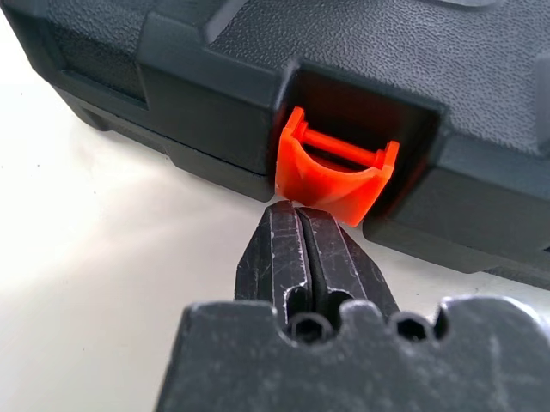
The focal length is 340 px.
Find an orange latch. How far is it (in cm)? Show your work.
Position in the image: (338, 170)
Endpoints: (277, 149), (384, 187)
Size in pixels = sqrt((384 - 277)^2 + (187 - 149)^2) = 114 px
True size: about 2.5 cm
Distance = focal length * true size / size in pixels = 340 * 2.5 / 114 = 7.5 cm
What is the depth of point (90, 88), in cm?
9.1
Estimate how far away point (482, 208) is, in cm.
7.2
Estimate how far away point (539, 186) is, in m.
0.06
